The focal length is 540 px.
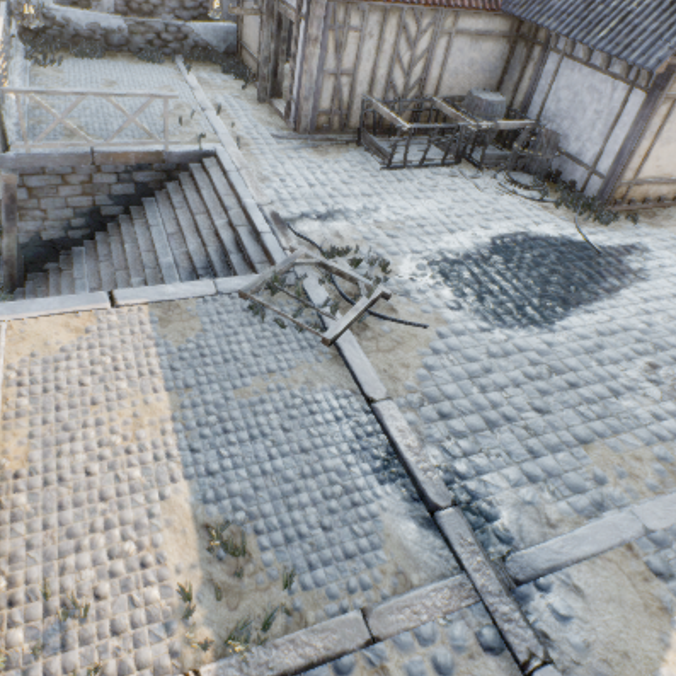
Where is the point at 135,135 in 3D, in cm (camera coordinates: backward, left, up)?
(-1087, 424, 426)

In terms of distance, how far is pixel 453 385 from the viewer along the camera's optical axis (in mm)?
6973

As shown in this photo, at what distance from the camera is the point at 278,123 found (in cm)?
1254

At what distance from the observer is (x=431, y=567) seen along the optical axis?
5.22 m

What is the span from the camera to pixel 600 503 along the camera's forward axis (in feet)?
19.8

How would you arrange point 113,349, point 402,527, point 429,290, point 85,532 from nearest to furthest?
1. point 85,532
2. point 402,527
3. point 113,349
4. point 429,290

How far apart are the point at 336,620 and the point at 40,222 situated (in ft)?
31.7

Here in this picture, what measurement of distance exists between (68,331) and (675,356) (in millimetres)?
8355

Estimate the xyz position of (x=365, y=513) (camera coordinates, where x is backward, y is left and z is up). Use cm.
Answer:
(-550, -25, -168)

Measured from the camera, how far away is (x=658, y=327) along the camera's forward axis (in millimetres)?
8672

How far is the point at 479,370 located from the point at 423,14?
8.40 meters

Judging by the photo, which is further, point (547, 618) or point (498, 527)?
point (498, 527)

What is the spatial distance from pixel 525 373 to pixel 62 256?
9.51m

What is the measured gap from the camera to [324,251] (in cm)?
842

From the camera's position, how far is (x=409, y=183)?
36.7 ft

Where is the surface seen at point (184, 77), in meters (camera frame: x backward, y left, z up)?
(-13.80, 4.10, 6.98)

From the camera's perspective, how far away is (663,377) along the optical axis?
779cm

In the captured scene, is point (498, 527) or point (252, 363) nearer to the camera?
point (498, 527)

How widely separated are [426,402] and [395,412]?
0.49m

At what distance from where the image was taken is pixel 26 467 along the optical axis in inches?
205

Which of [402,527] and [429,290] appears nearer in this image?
[402,527]

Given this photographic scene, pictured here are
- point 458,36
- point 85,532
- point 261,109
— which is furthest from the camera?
point 261,109

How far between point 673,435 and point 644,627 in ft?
8.81
